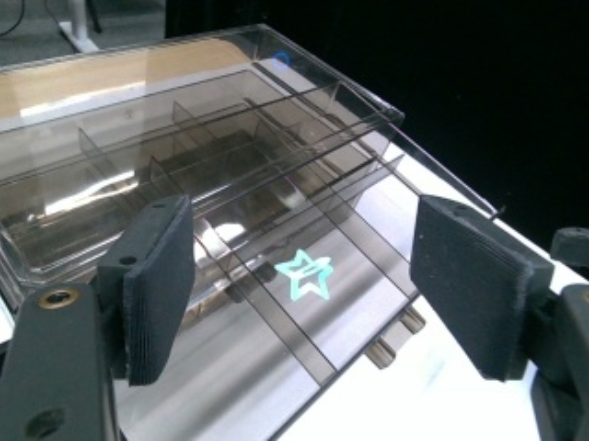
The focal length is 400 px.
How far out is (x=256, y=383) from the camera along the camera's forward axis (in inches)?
8.83

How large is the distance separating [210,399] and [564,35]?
658 millimetres

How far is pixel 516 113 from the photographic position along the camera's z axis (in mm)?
667

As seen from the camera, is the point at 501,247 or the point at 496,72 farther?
the point at 496,72

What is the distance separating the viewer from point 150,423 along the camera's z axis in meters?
0.196

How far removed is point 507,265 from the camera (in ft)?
0.258

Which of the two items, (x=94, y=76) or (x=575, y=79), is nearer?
(x=94, y=76)

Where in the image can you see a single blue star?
(304, 276)

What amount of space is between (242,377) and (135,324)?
0.167m

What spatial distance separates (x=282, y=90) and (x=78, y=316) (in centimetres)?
27.2

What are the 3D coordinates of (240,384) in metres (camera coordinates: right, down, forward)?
(-0.031, 0.092, 0.221)

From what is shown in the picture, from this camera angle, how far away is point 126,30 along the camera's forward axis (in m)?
1.808

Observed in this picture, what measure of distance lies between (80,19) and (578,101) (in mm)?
1742

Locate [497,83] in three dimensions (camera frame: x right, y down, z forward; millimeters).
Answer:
(334, -226, 671)

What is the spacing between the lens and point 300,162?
0.651 feet

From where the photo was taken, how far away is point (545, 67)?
0.606 m

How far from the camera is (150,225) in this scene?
0.088 metres

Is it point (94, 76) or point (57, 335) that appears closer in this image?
point (57, 335)
